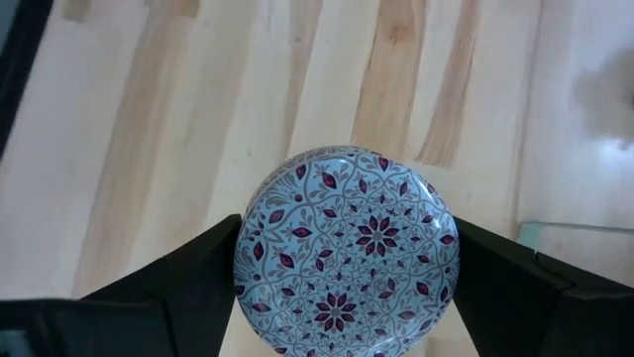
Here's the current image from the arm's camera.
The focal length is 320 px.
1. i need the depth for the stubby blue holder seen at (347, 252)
8.3 centimeters
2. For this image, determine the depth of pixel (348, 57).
25.2 centimeters
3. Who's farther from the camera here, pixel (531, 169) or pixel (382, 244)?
pixel (531, 169)
